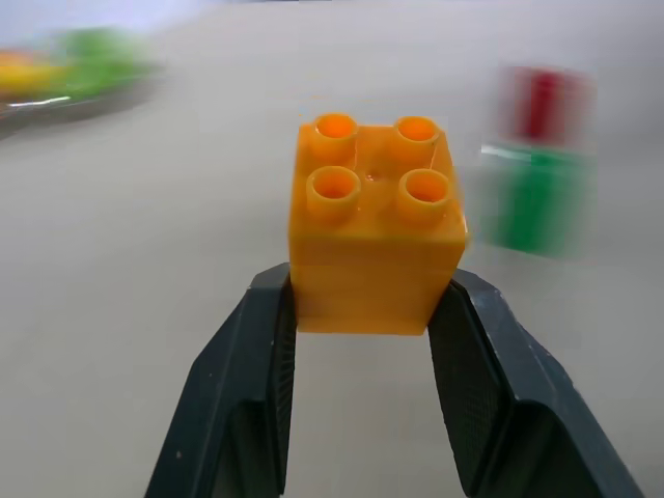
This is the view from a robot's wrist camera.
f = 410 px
Q: Camera distance of the surface at (427, 250) in cm? No need to be exact.
A: About 8 centimeters
Q: How far into the scene is the surface at (356, 224), counting from the camera in cm? No need to be exact.
A: About 8 centimeters
Q: i need the depth for the surface at (425, 138)
(Unit: cm) No need to be exact.
A: About 9 centimeters
Q: What's the depth to the surface at (264, 306) in cm? No need to be exact.
A: About 8 centimeters
